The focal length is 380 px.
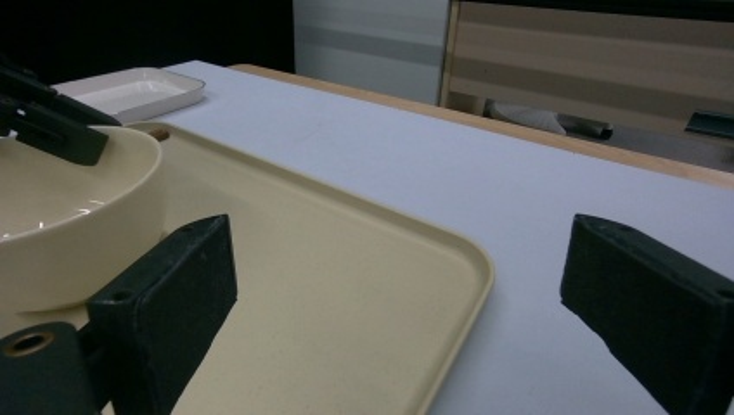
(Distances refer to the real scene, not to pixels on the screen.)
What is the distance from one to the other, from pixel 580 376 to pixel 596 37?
4.257ft

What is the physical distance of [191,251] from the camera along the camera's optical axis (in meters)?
0.072

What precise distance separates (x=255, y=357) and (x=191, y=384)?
29 mm

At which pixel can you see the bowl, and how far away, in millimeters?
(61, 197), 251 millimeters

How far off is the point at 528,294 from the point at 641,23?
1253 millimetres

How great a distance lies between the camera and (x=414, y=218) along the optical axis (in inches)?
10.17

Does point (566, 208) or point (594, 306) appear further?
point (566, 208)

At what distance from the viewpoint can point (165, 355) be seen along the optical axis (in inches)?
2.50

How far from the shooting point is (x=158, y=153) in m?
0.213

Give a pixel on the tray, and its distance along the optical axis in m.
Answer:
[347, 279], 0.223 m

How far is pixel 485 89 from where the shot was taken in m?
1.422

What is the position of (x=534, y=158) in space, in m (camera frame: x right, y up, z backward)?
(0.163, 0.047, -0.365)

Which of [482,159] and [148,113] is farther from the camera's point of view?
[148,113]

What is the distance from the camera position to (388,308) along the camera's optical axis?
20.5cm

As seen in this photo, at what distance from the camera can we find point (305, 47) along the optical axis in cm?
172.8

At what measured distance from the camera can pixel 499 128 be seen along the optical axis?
471mm

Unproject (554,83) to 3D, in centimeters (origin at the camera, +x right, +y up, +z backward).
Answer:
(64.6, 42.2, -128.2)

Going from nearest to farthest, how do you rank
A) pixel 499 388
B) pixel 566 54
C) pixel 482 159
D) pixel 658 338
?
1. pixel 658 338
2. pixel 499 388
3. pixel 482 159
4. pixel 566 54

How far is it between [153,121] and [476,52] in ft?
4.133
